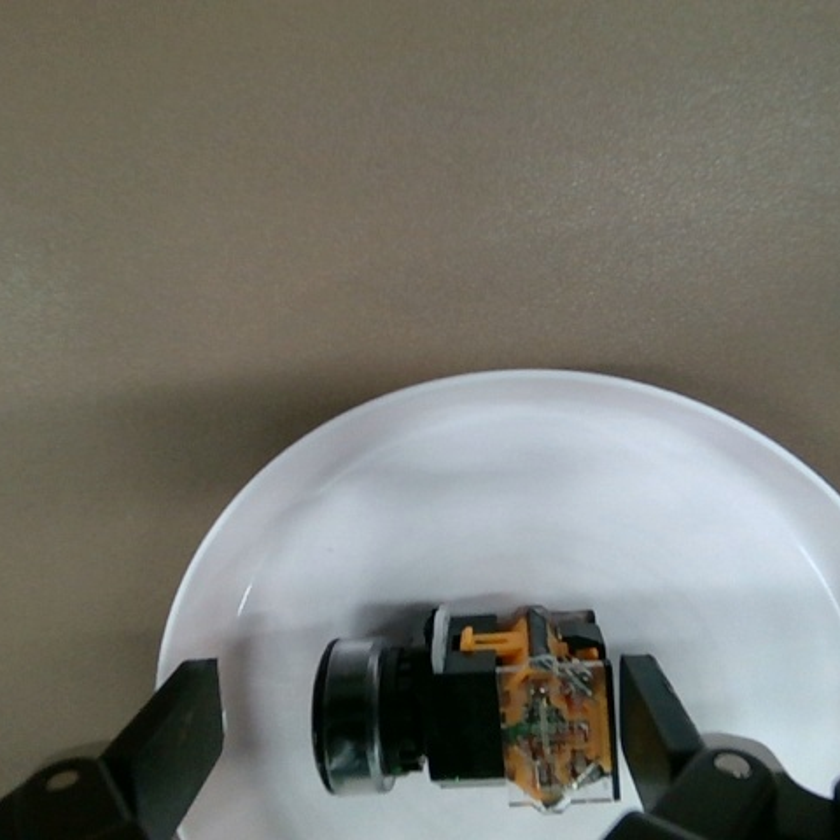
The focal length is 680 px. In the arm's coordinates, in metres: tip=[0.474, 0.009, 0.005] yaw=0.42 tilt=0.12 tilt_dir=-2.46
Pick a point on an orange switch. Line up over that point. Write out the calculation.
Orange switch: pixel (468, 718)
Going straight down, the gripper lands at: (419, 669)
Gap right in the picture ≈ 0.013 m
Gap up in the picture ≈ -0.003 m
Picture right, in the arm's axes = (cos(yaw), sin(yaw)) = (cos(0.42), sin(0.42)) = (0.913, 0.408)
Picture up, in the arm's axes = (-sin(yaw), cos(yaw)) = (-0.408, 0.913)
Move = gap right × picture right + gap up × picture up = 0.013 × (0.913, 0.408) + (-0.003) × (-0.408, 0.913) = (0.013, 0.003) m
Goal = tip + move = (0.474, 0.009) + (0.013, 0.003) = (0.487, 0.012) m
Distance to move = √(0.013² + 0.003²) = 0.013 m
Lined up to begin with (within 0.02 m)? 0.013 < 0.02, so yes
